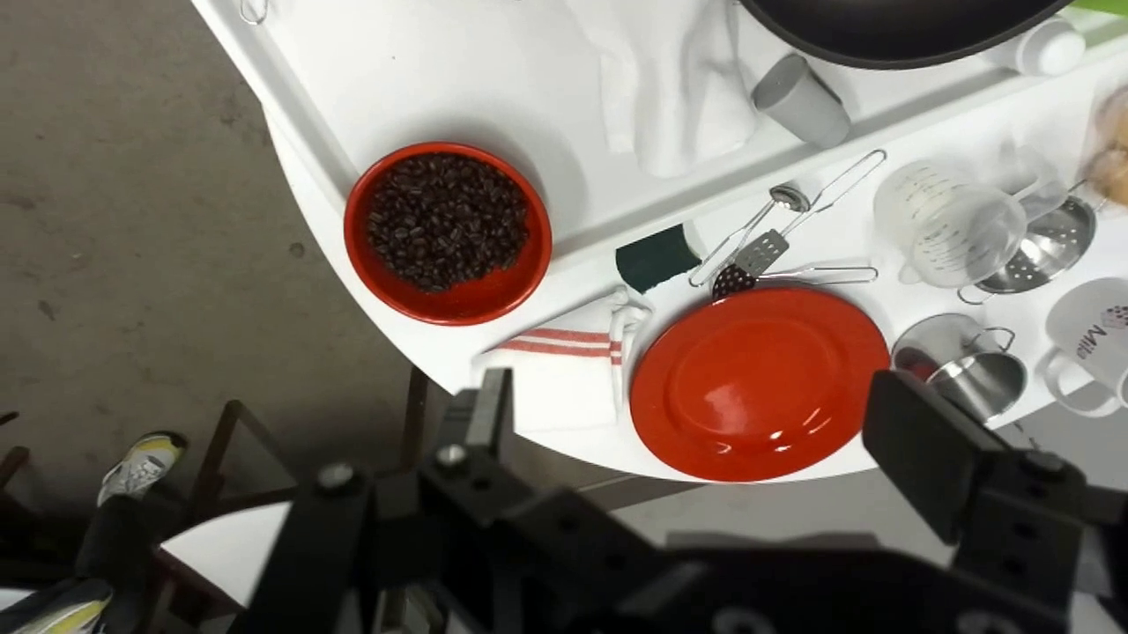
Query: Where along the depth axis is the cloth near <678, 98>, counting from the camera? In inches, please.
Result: Somewhere near 18.7 inches.
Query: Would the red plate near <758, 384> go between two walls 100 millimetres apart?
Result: No
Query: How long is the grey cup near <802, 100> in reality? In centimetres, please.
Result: It's about 7.7 centimetres long.
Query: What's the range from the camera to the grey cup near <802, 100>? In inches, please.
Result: Around 18.4 inches.
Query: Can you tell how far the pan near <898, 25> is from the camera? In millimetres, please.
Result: I'd estimate 457 millimetres.
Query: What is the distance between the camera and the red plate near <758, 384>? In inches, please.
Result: About 25.8 inches.
